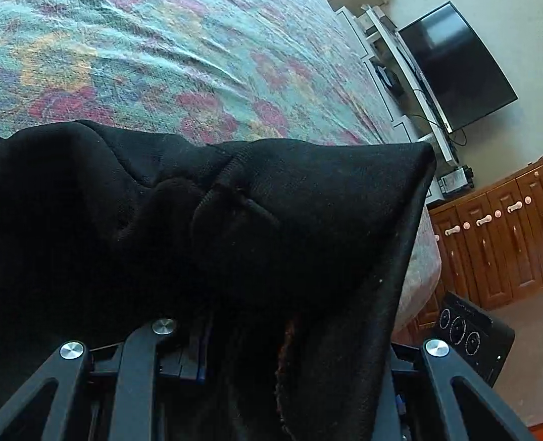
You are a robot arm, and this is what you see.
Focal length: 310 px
[request] How far is the spot at (470, 126) beyond the spot at (314, 249) as seen from the camera? (Unit: cm) Format: JSON
[reply] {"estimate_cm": 165.5}
[request] Answer this for the image: the spot at (81, 30) closer to the camera than the spot at (184, 43)? Format: JSON
[reply] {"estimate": true}
[request] Say the depth of the spot at (490, 265). (Unit: cm) Format: JSON
[reply] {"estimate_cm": 136.0}
[request] Distance of the spot at (14, 41) from the lens? (Unit: cm) Format: JSON
[reply] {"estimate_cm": 15.8}
[request] Work out how far the spot at (184, 43) is from the spot at (422, 85). (Unit: cm) Format: JSON
[reply] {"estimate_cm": 189.8}
[request] I'd like the distance from the camera to the spot at (422, 85). (Unit: cm) Format: JSON
[reply] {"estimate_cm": 171.7}
[request] How far does the spot at (314, 249) sit from the spot at (470, 126)? (Unit: cm) Format: JSON
[reply] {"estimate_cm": 223.4}
[request] What's the as-the-crow-flies distance from the spot at (81, 30) to the spot at (14, 41)? (Unit: cm) Format: JSON
[reply] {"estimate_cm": 7.4}
